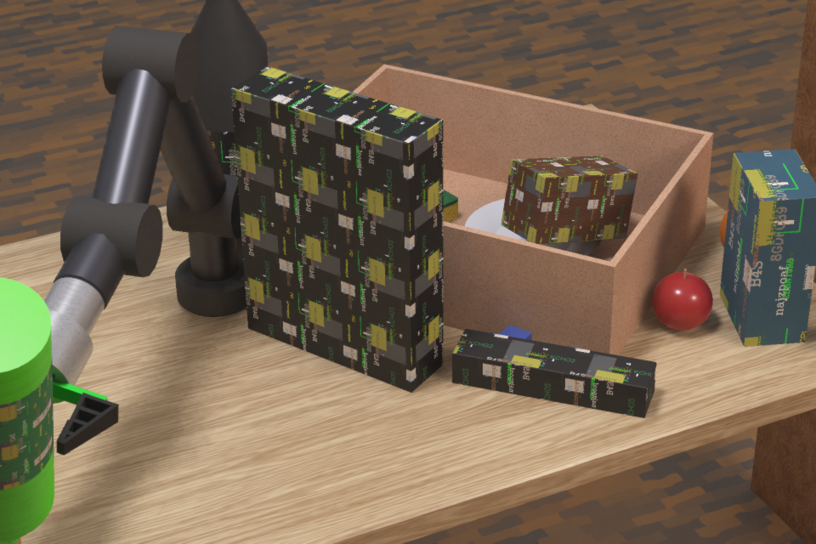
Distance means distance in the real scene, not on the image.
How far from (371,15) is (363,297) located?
104.38 inches

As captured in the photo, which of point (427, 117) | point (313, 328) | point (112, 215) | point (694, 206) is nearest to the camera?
point (112, 215)

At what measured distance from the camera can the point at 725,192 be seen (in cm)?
358.3

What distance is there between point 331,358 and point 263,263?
116 mm

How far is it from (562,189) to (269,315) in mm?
333

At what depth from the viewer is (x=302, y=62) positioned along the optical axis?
410.0 centimetres

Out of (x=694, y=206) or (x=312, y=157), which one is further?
(x=694, y=206)

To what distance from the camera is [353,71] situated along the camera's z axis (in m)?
4.06

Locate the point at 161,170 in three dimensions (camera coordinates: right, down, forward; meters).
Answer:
(-0.503, -0.207, 3.684)

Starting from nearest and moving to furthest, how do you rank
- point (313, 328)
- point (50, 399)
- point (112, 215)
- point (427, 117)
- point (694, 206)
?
1. point (50, 399)
2. point (112, 215)
3. point (427, 117)
4. point (313, 328)
5. point (694, 206)

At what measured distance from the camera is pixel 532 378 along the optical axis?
5.707 feet

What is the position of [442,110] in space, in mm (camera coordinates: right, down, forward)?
(40, -187, 2090)

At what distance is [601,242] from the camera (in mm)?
1987

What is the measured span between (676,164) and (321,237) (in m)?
0.46

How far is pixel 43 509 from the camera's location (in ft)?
4.80

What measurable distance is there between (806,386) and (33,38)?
2.84 meters

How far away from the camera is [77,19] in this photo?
4.31m

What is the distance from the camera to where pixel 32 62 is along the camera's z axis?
13.501 feet

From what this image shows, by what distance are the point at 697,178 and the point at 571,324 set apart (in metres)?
0.26

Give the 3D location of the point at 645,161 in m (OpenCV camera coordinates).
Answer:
(0.263, -0.123, 2.000)

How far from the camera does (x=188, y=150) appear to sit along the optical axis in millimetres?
1723

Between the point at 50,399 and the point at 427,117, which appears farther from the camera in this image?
the point at 427,117

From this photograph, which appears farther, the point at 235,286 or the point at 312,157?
the point at 235,286
